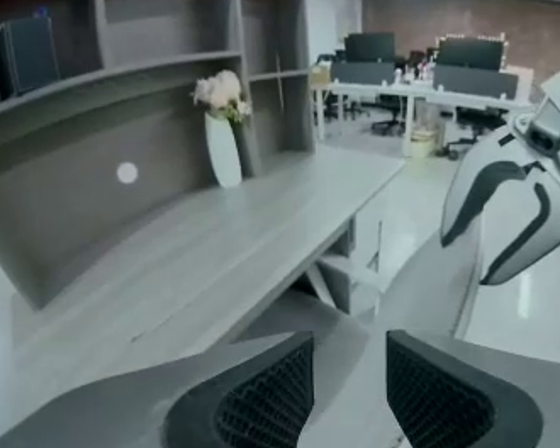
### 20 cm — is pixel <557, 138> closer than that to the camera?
yes

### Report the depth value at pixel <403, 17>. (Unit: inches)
about 151.9 in

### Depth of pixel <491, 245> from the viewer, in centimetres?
about 129.8 cm

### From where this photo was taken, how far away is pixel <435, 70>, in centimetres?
about 189.8 cm

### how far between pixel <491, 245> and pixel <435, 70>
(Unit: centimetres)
about 175.6 cm

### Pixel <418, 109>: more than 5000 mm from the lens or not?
no

